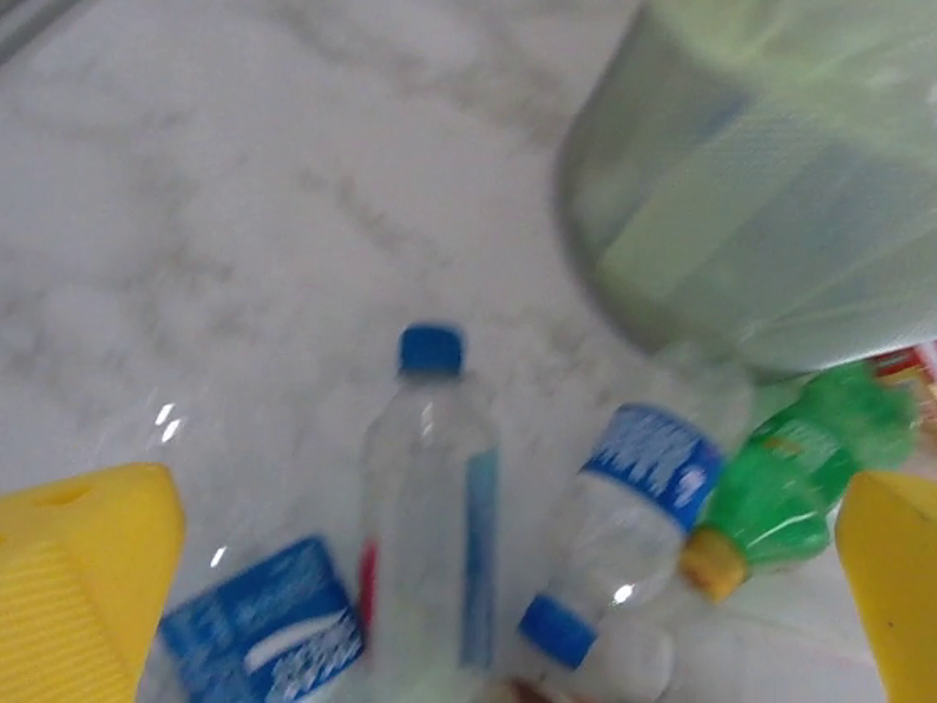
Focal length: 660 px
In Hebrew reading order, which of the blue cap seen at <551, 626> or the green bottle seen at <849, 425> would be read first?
The green bottle
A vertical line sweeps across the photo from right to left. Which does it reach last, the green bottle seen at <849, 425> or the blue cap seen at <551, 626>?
The blue cap
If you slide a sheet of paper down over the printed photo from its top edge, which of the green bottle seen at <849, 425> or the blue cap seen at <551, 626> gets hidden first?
The green bottle
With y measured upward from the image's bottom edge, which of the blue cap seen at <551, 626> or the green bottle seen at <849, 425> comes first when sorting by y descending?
The green bottle
